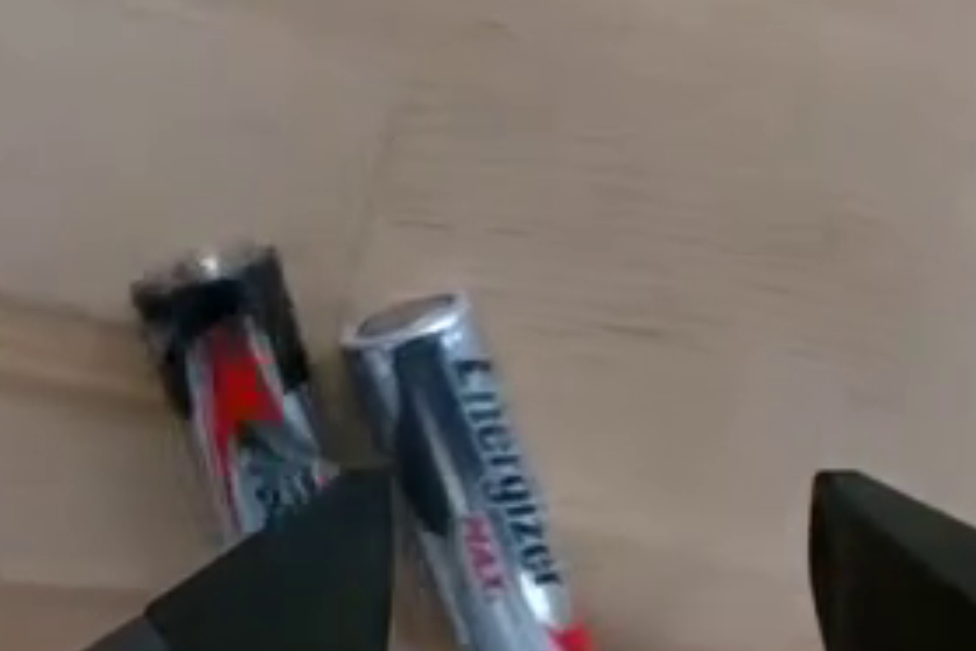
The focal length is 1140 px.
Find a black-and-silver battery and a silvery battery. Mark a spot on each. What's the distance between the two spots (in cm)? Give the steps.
Black-and-silver battery: at (425, 376), depth ~ 10.8 cm
Silvery battery: at (215, 306), depth ~ 10.8 cm
Difference across the image ~ 2.1 cm
Depth difference = 10.8 - 10.8 = 0.0 cm
Distance = sqrt(difference across the image**2 + depth difference**2) = sqrt(2.1**2 + 0.0**2) = 2.1 cm
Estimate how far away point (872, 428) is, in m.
0.129
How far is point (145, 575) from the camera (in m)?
0.126
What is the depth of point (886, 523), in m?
0.092
